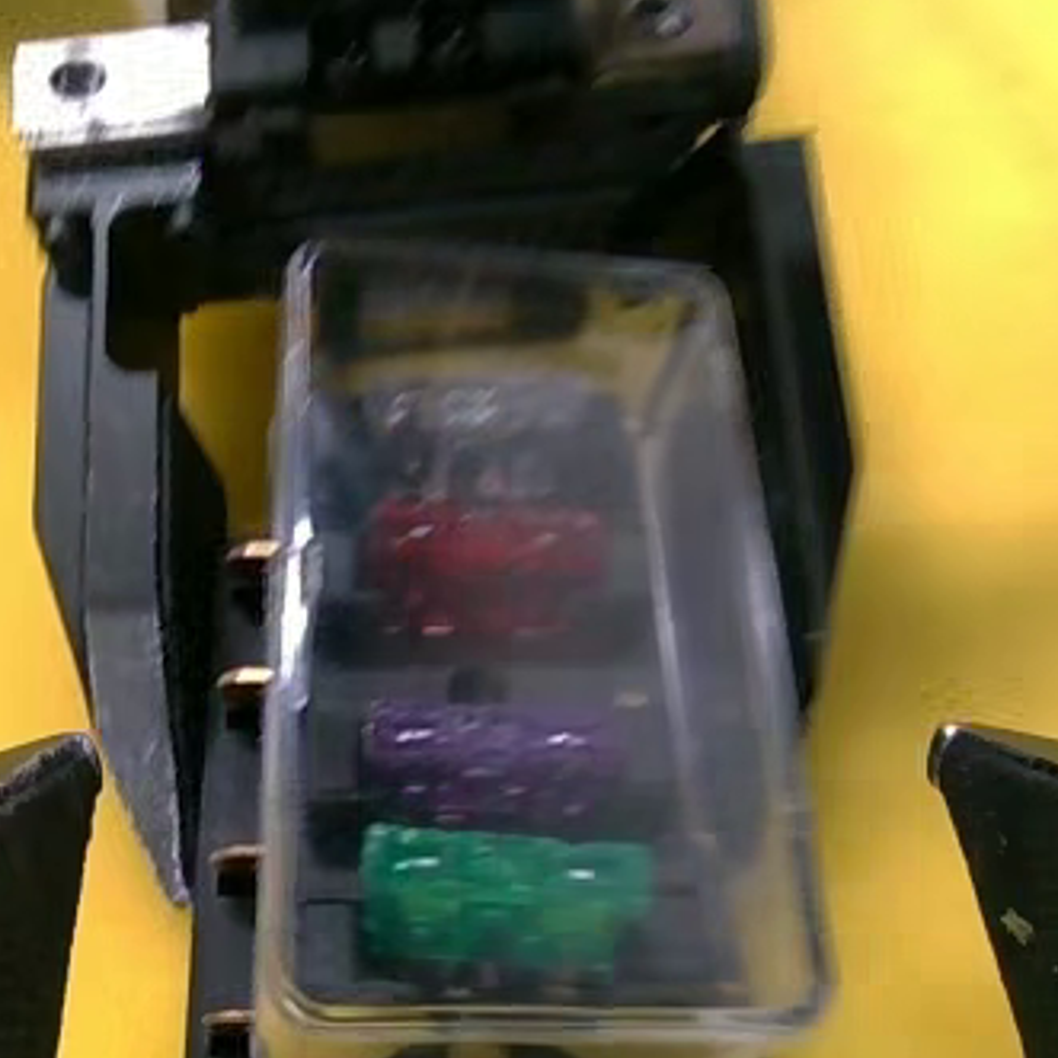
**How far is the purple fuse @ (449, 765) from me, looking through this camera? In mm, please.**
about 101 millimetres

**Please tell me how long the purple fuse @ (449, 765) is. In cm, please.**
about 2.1 centimetres

